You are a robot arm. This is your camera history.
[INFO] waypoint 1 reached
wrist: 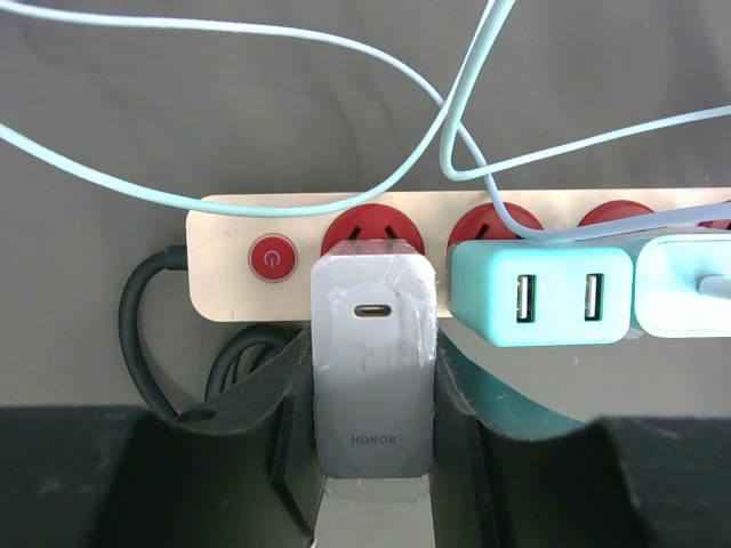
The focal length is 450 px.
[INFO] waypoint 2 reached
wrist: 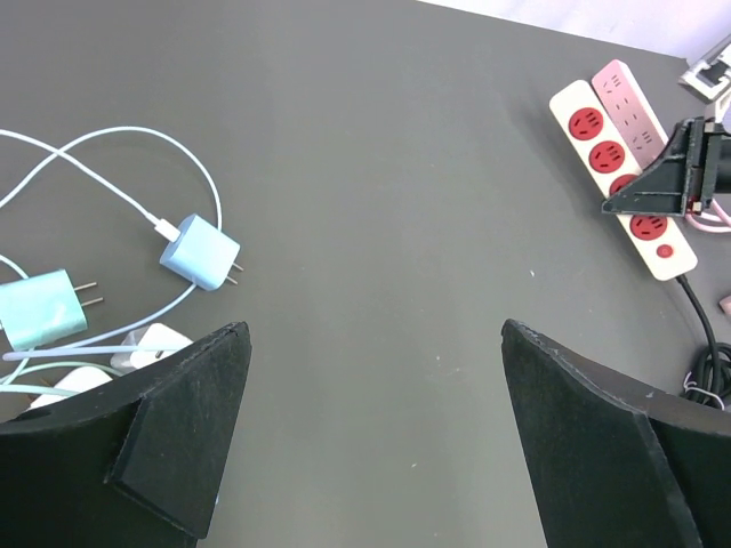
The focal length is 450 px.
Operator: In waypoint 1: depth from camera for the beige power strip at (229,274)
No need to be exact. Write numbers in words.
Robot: fifteen centimetres
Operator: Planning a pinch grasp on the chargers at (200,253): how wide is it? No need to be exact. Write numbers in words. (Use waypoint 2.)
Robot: four centimetres
